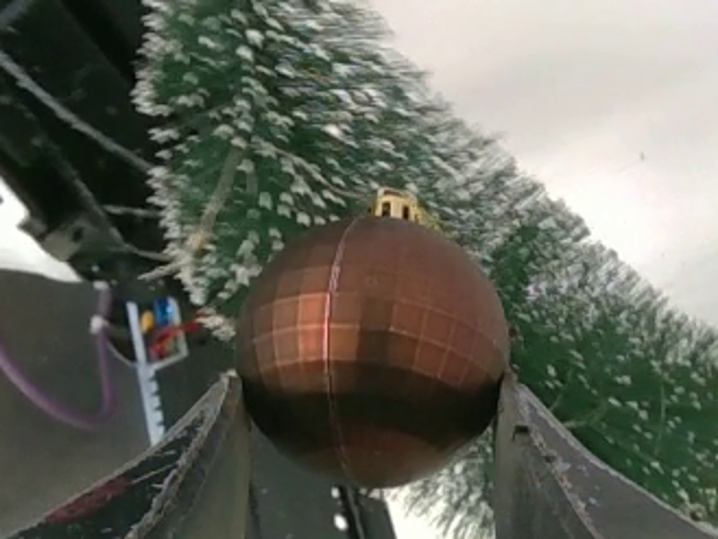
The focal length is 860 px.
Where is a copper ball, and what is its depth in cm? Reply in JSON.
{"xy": [372, 343], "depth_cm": 12.9}
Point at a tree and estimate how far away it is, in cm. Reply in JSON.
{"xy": [280, 94], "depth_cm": 17.4}
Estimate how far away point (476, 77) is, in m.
0.564
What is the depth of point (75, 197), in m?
0.262
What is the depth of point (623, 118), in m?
0.518
